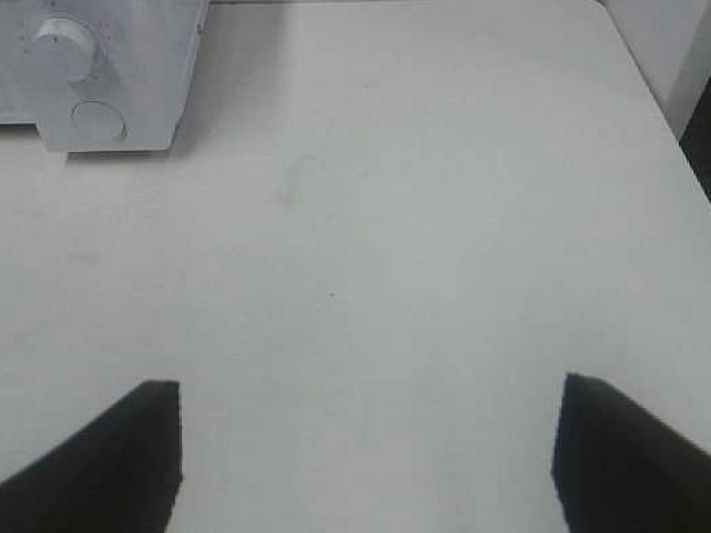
How far into the scene is the surface at 307,339, counting from the camera?
[a] 16.7 inches [b] 36.1 inches [c] 78.1 inches
Answer: a
If you stretched a string from the surface at 307,339 straight to the surface at 4,164, how long would it be?
[a] 4.6 inches [b] 11.5 inches [c] 7.3 inches
Answer: b
From the camera, how far is the surface at 435,132?
[a] 14.7 inches [b] 21.7 inches
Answer: b
Tell me: the surface at 4,164 or the surface at 405,12, which is nearer the camera?
[a] the surface at 405,12 [b] the surface at 4,164
Answer: b
Tell me if the surface at 183,299 is nearer to the camera than 10 inches.
[a] Yes [b] No
Answer: b
